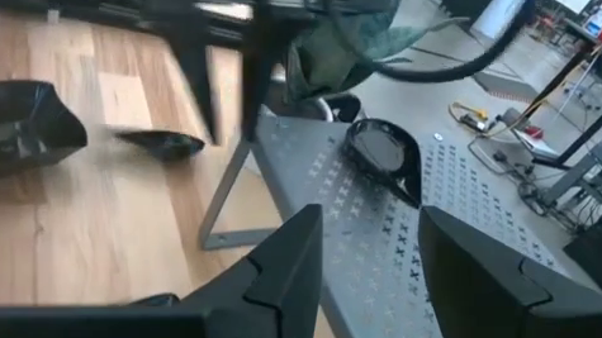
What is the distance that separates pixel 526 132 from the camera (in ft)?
10.230

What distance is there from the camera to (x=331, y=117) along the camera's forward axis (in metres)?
0.459

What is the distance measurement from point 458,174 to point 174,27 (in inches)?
9.97

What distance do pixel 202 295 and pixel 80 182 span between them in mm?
334

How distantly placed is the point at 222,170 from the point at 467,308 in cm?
37.6

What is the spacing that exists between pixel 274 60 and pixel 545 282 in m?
0.194

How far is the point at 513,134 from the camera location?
10.083 ft

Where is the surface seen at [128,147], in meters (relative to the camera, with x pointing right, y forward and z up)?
(-0.162, 0.403, 0.021)

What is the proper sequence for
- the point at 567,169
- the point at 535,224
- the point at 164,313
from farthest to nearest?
the point at 567,169
the point at 535,224
the point at 164,313

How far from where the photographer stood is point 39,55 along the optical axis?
446 mm

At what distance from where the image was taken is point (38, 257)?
297 mm

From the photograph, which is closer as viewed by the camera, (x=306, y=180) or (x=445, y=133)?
(x=306, y=180)

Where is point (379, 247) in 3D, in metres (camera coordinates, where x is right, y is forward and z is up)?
(0.046, 0.238, -0.045)

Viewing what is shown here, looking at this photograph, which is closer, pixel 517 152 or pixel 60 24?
pixel 60 24

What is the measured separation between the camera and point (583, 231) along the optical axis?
7.297 feet

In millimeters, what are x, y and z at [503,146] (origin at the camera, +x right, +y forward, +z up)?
(1516, 2955, 169)

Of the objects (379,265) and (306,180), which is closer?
(379,265)

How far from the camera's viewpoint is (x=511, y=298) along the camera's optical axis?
0.198ft

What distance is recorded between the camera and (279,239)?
0.084 meters

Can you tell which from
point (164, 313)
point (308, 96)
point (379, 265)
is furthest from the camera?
point (308, 96)

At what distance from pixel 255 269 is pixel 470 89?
401.2 cm

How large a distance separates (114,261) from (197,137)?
0.565 ft

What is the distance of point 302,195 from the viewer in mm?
243
